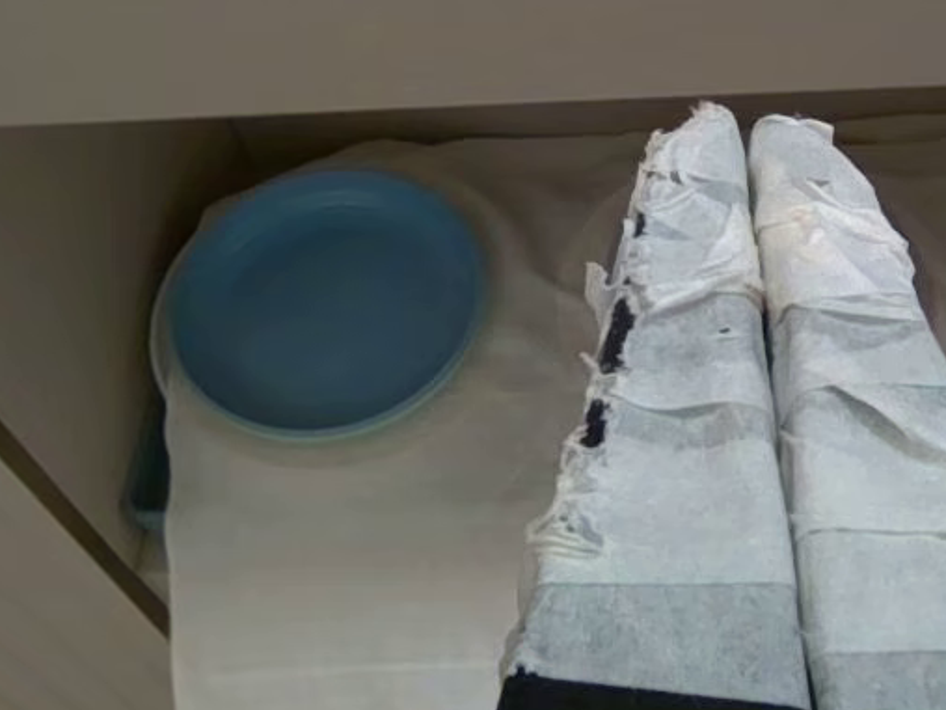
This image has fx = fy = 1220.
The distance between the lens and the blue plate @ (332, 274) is 80.5 cm.
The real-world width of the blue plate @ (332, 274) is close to 19.4 cm.
